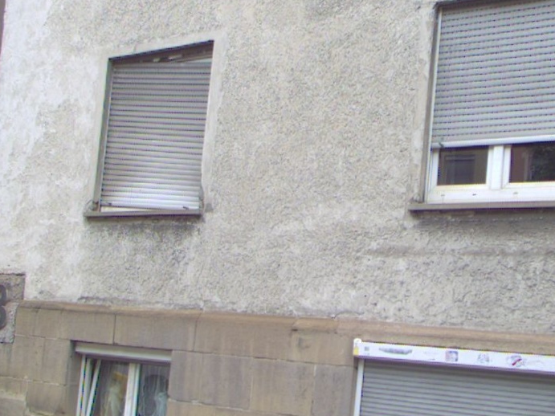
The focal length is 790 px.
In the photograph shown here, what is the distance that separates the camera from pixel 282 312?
7.12 meters

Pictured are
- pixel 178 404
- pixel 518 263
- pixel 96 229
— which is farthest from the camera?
pixel 96 229

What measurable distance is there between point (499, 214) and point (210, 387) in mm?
3046

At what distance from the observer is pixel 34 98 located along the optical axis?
9676mm

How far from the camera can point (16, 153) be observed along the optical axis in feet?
31.8

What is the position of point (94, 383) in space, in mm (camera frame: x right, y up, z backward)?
(-2002, -1846, -8608)

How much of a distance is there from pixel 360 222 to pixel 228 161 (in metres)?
1.62

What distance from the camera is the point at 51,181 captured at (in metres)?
9.26

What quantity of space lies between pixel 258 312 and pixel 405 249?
1.56 meters

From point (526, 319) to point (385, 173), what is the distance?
1723 mm

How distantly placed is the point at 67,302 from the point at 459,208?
458 centimetres

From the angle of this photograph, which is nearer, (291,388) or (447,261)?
(447,261)

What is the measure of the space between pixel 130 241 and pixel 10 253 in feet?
6.32

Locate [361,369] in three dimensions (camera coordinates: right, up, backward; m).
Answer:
(0.70, -1.30, -6.55)

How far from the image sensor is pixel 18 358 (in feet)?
29.2

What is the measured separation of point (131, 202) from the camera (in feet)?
28.1

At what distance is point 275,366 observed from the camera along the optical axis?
22.7ft

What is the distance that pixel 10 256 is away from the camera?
30.9 ft

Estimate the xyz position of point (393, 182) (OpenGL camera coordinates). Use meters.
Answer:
(0.99, 0.20, -6.75)

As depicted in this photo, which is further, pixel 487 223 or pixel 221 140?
pixel 221 140

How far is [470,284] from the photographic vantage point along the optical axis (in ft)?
20.2

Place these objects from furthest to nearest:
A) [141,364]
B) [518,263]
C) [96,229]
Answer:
1. [96,229]
2. [141,364]
3. [518,263]

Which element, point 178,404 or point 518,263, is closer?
point 518,263
